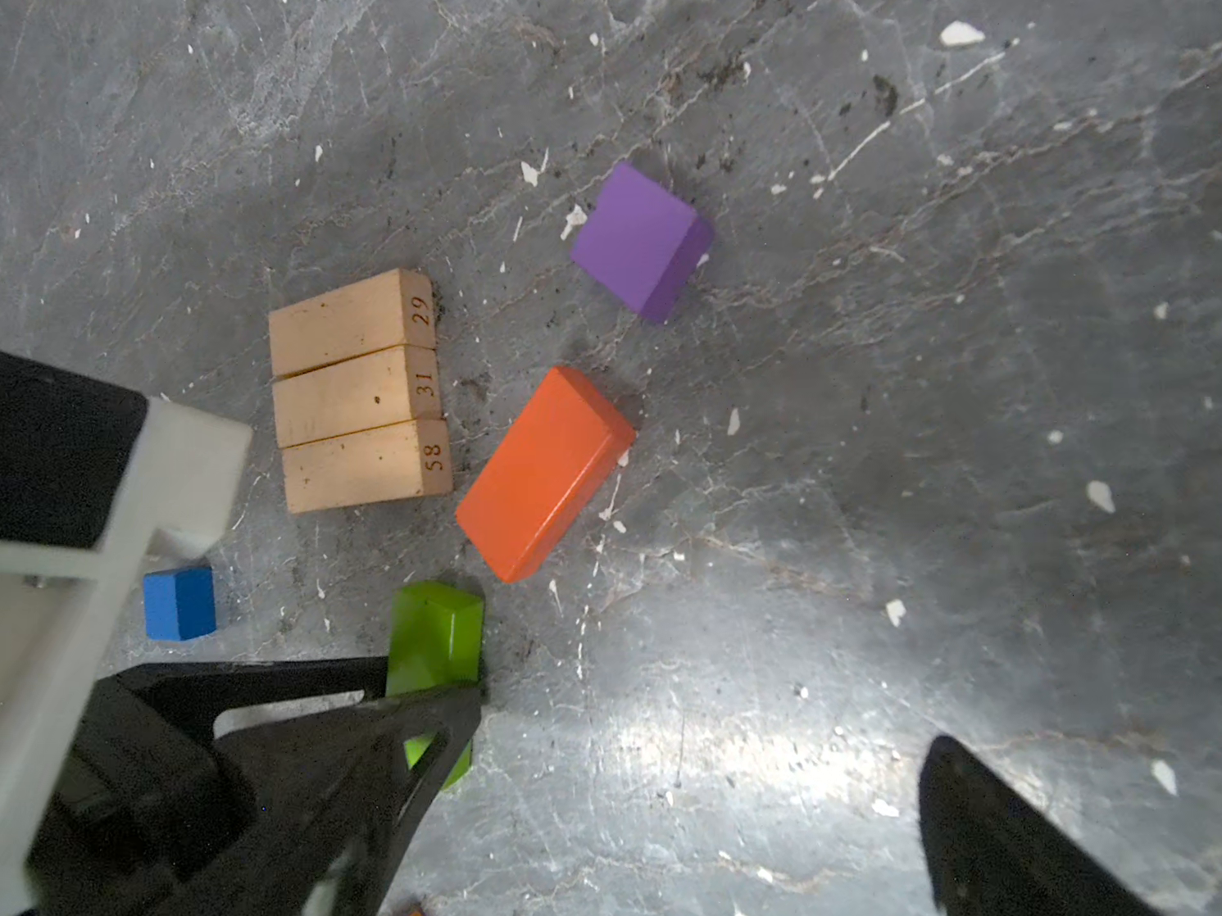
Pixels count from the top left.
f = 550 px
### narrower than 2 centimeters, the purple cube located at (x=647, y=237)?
nope

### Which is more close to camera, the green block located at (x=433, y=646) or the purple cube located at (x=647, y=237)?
the purple cube

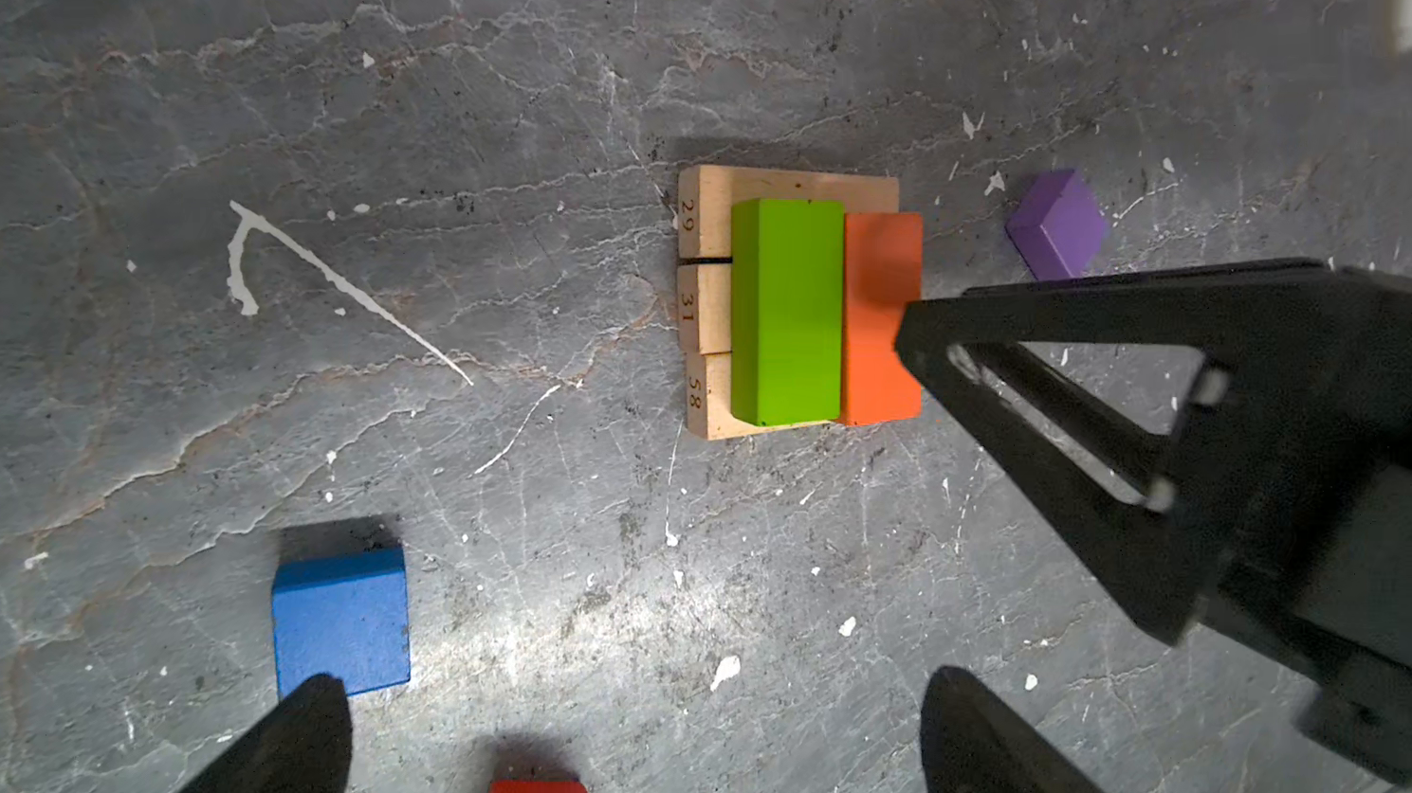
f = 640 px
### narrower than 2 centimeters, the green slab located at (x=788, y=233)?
nope

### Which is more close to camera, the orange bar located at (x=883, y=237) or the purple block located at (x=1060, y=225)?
the orange bar

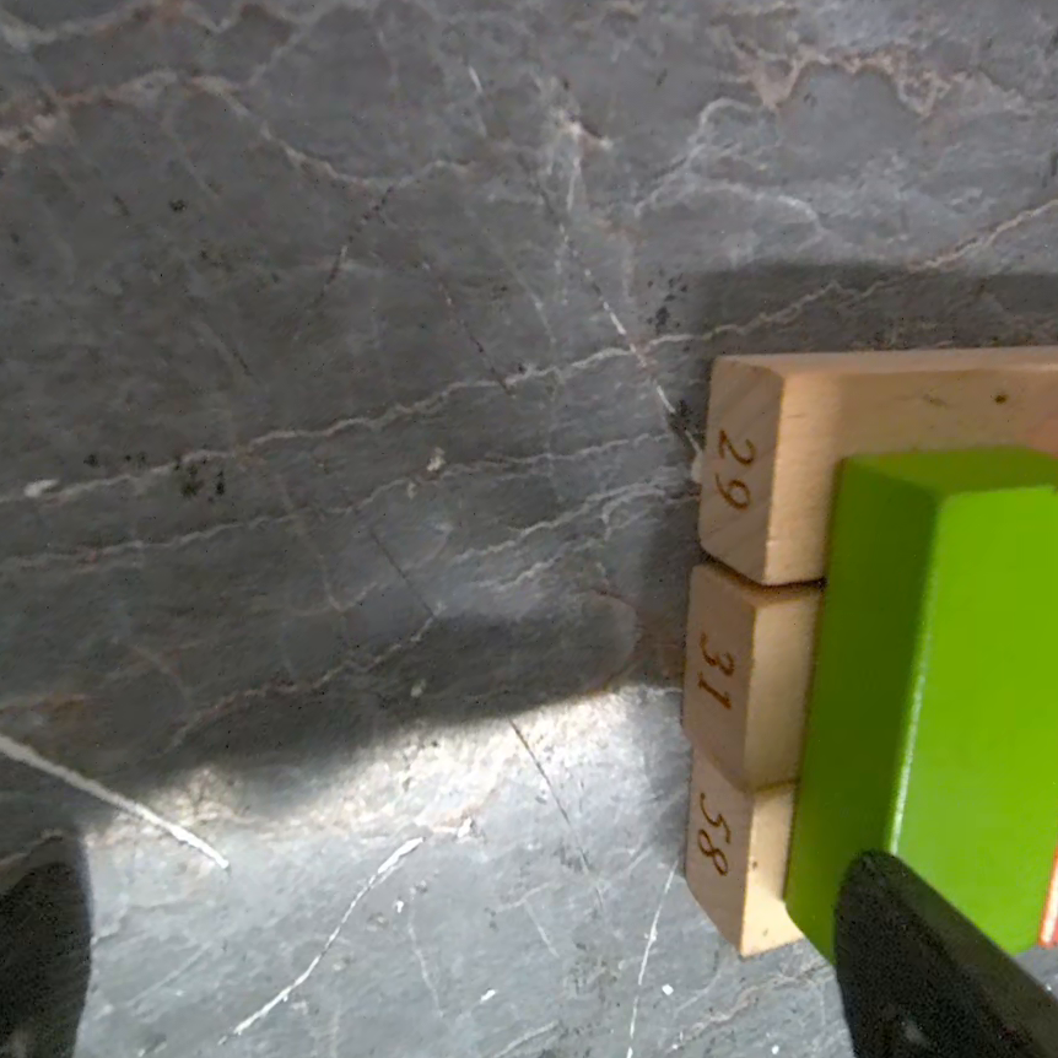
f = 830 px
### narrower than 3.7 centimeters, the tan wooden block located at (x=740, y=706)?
yep

